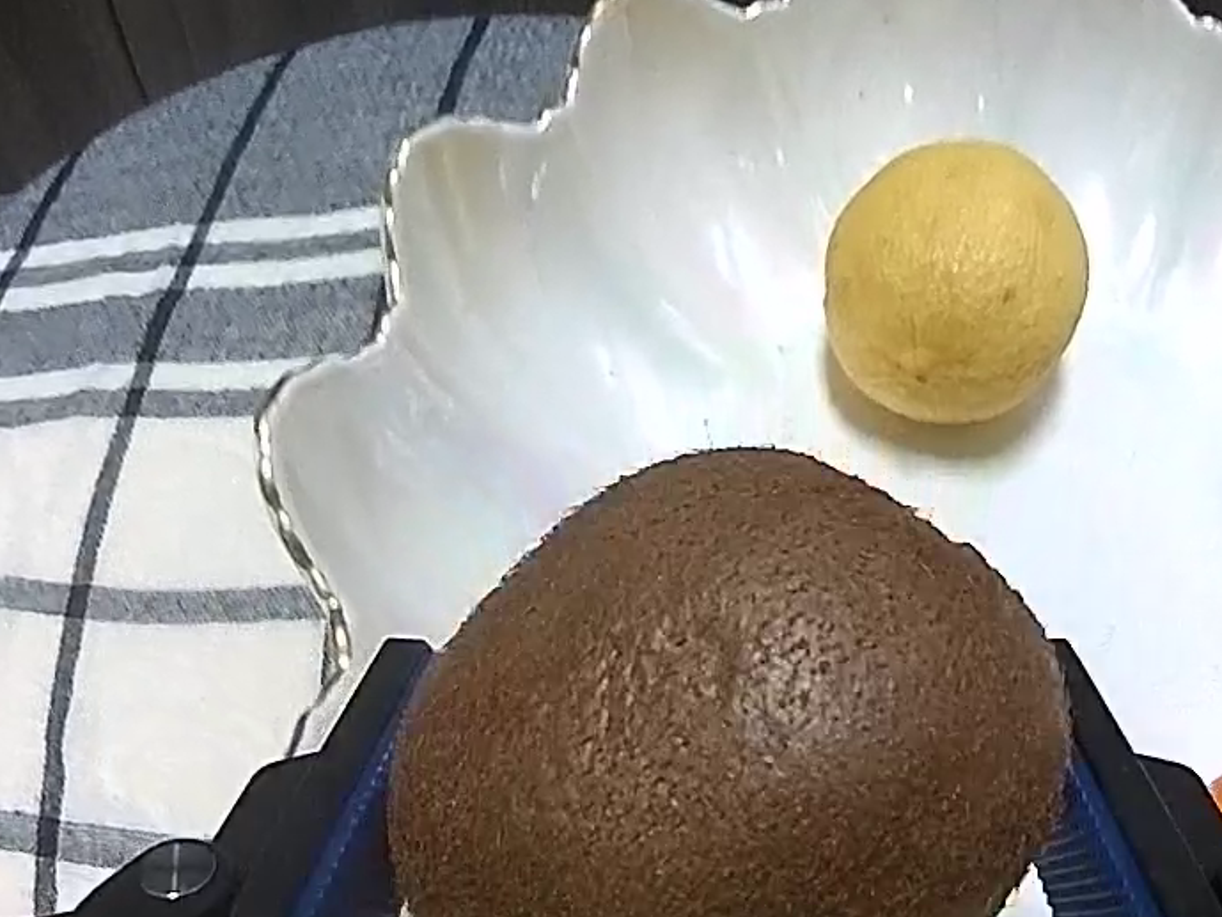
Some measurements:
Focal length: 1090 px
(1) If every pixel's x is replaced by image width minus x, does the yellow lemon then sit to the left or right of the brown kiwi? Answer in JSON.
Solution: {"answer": "left"}
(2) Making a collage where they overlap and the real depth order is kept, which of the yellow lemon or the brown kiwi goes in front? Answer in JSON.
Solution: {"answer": "the brown kiwi"}
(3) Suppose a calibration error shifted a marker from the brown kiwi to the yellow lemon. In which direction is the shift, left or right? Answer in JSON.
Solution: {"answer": "right"}
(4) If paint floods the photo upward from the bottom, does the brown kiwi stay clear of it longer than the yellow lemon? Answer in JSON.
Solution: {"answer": "no"}
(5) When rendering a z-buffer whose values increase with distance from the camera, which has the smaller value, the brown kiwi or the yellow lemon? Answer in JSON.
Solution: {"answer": "the brown kiwi"}
